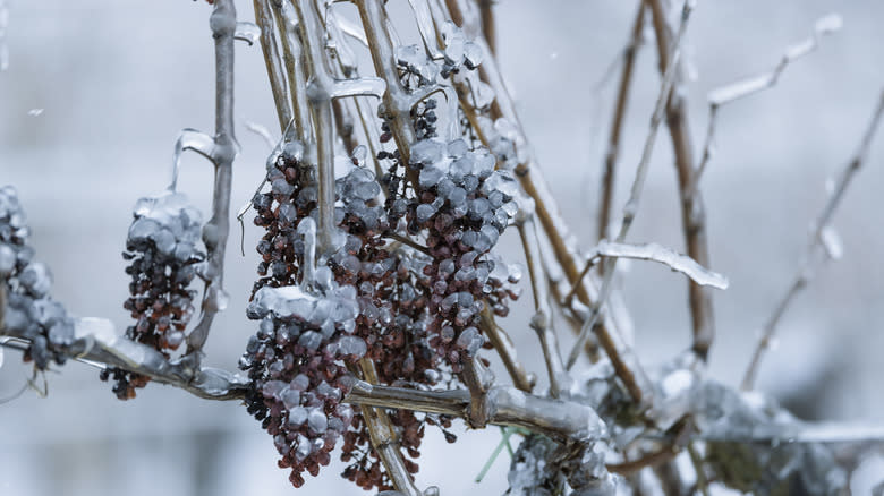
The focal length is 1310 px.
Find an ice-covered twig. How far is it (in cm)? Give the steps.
Pixel: (500, 409)
Opposite edges: (350, 391), (604, 425)
Apparent size = √((604 − 350)² + (425 − 391)²) = 256 px
True size ≈ 14.5 cm
Distance = focal length × true size / apparent size = 1310 × 14.5 / 256 = 74.2 cm
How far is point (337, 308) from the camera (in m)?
0.60
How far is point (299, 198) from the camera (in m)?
0.64
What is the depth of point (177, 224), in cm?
61.1
